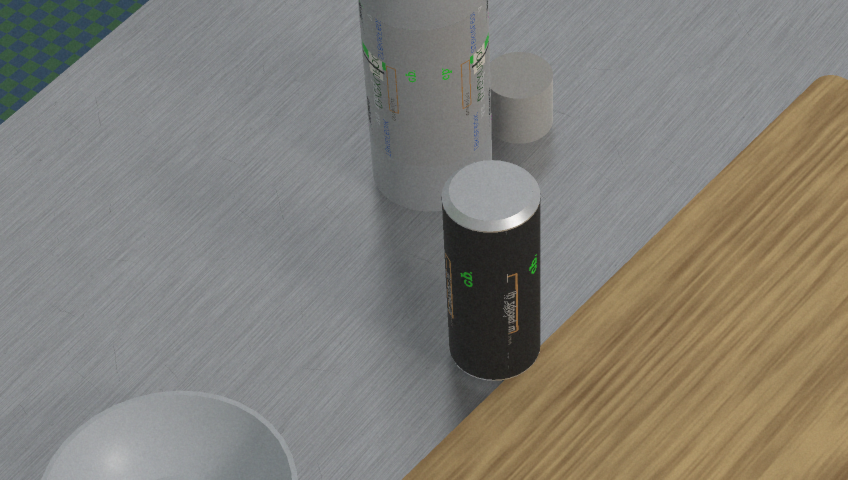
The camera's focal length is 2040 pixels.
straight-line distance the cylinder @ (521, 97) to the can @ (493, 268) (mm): 208
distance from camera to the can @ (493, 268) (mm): 1101
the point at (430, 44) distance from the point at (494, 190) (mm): 119
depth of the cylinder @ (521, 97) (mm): 1280
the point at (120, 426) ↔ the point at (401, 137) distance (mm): 246
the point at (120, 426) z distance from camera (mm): 1130
